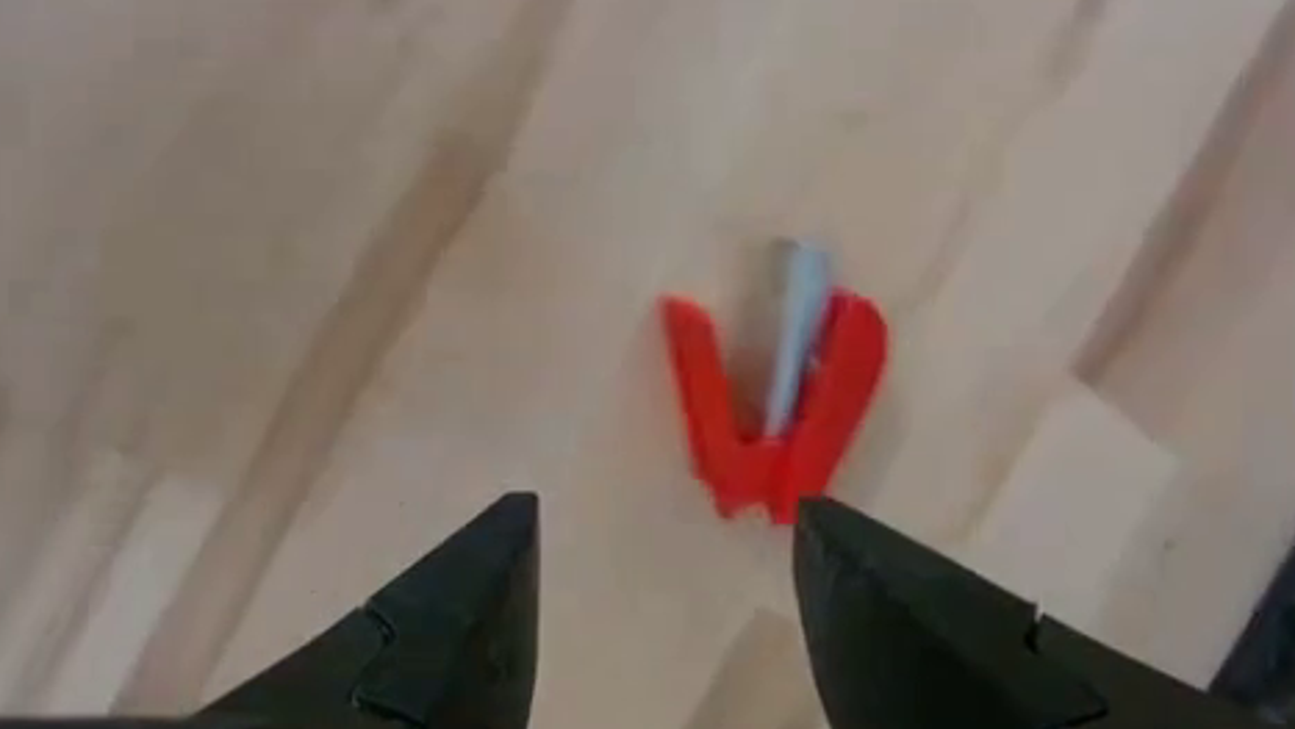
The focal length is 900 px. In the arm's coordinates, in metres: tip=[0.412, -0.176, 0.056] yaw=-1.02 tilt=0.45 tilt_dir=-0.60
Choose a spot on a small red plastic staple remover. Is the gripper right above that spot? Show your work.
Small red plastic staple remover: pixel (758, 472)
Where the gripper would land: (534, 458)
Gap right in the image ~ 0.035 m
Gap up in the image ~ -0.003 m
Image right, in the arm's axes = (cos(yaw), sin(yaw)) = (cos(-1.02), sin(-1.02)) = (0.523, -0.852)
Image up, in the arm's axes = (-sin(yaw), cos(yaw)) = (0.852, 0.523)
Move = gap right * image right + gap up * image up = 0.035 * (0.523, -0.852) + (-0.003) * (0.852, 0.523) = (0.016, -0.031) m
Goal = tip + move = (0.412, -0.176) + (0.016, -0.031) = (0.428, -0.207) m
Length of the move = sqrt(0.016**2 + (-0.031)**2) = 0.035 m
Lined up (within 0.02 m)? 0.035 >= 0.02, so no
